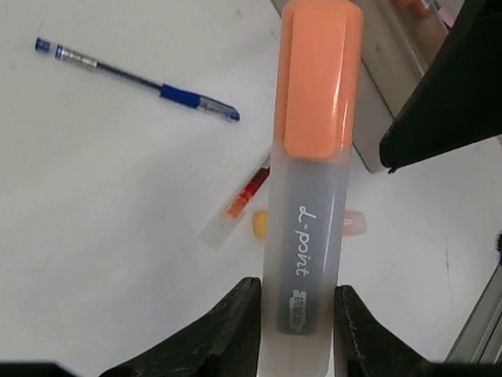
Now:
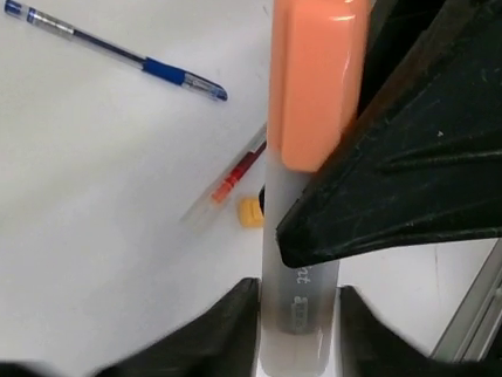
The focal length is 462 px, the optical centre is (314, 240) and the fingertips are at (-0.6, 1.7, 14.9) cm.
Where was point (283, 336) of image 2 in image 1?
[282, 337]
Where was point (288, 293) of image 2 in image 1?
[287, 287]
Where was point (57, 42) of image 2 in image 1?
[82, 74]
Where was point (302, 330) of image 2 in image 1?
[301, 329]
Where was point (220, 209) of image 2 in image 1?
[236, 223]
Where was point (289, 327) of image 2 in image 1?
[287, 325]
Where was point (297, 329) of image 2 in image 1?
[296, 327]
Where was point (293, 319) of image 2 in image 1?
[291, 315]
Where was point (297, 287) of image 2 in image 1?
[296, 280]
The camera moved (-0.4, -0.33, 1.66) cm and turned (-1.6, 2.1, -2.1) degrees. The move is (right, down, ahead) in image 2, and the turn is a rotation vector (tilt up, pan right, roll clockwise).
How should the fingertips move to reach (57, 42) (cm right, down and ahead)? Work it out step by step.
In image 1: (82, 74)
Lens distortion: small
Corrected for the turn = (82, 74) rotated by (1.6, -2.1, 2.1) degrees = (64, 47)
Shift in x = 64 - 57 = 7 px, too small to triangulate
Estimated depth ~ 29.2 cm
Right of the camera ~ -16.5 cm
Down from the camera ~ -12.7 cm
From the fingertips = (right, down, depth) - fingertips = (-16.5, -12.7, 29.2) - (-0.6, 1.7, 14.9) = (-15.9, -14.4, 14.3) cm
Between the fingers? no
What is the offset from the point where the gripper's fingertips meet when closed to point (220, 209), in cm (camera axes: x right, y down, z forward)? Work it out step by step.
In image 1: (236, 223)
Lens distortion: small
Corrected for the turn = (236, 223) rotated by (1.6, -2.1, 2.1) degrees = (219, 207)
Shift in y = 207 - 209 = -2 px, too small to triangulate
Estimated depth ~ 35.0 cm
Right of the camera = (x - centre x) * depth / focal length = (220 - 314) * 35.0 / 462 = -7.1 cm
Down from the camera = (y - centre y) * depth / focal length = (209 - 240) * 35.0 / 462 = -2.3 cm
From the fingertips = (right, down, depth) - fingertips = (-7.1, -2.3, 35.0) - (-0.6, 1.7, 14.9) = (-6.5, -4.0, 20.1) cm
Between the fingers? no
